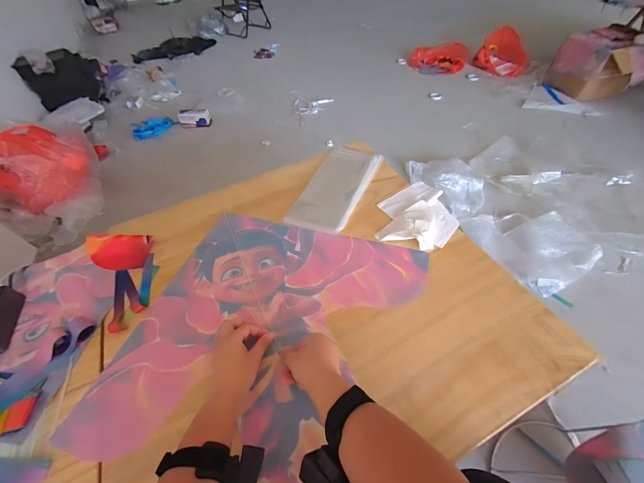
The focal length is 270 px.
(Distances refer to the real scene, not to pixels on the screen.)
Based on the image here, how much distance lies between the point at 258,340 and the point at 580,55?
90.49 inches

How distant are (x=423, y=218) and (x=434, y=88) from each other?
1.795 meters

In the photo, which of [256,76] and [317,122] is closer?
[317,122]

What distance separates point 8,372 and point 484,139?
198.5 centimetres

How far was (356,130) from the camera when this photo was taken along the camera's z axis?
184.3cm

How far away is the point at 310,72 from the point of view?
2.285 meters

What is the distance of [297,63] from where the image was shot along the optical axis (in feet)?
8.112

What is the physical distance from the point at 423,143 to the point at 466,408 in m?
1.602

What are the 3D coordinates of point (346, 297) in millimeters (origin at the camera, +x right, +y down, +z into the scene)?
(50, 113, 554)

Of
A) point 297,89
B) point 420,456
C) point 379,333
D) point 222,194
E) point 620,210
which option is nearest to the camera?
point 420,456

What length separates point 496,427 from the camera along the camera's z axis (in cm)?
39.9

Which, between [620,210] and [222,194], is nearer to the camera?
[222,194]

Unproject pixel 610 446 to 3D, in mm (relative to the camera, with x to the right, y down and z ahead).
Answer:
(471, 334, 448)

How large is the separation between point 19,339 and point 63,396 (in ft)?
0.576

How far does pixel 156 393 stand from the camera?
47.1 centimetres

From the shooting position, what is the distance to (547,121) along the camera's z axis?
154.0 cm

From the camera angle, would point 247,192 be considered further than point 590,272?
No

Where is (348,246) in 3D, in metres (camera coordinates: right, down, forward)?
(0.060, 0.011, 0.627)

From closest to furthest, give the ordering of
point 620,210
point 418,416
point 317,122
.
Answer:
1. point 418,416
2. point 620,210
3. point 317,122

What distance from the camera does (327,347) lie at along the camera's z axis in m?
0.425

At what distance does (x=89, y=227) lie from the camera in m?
1.406

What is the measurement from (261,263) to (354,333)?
0.251 m

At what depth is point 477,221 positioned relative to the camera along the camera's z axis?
1226 millimetres
